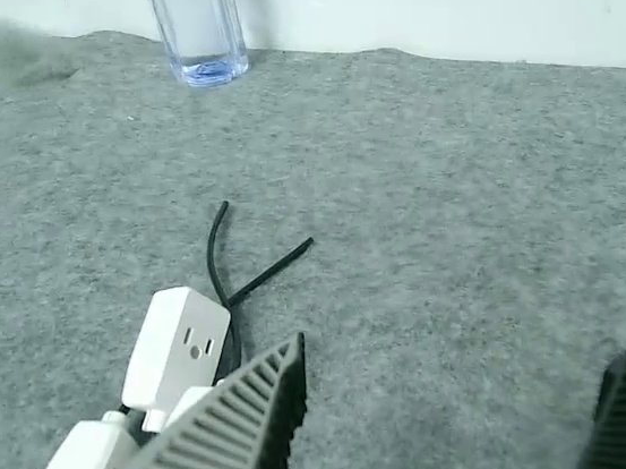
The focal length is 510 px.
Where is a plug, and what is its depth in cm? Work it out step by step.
Position in the image: (174, 358)
Opposite edges: (150, 430), (197, 293)
Apparent size = √((197 − 150)² + (430 − 293)²) = 145 px
True size ≈ 5.6 cm
Depth = focal length × true size ÷ apparent size = 510 × 5.6 ÷ 145 = 19.7 cm
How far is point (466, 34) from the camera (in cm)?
40.7
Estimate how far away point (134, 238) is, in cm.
29.3
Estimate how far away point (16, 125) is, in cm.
37.9
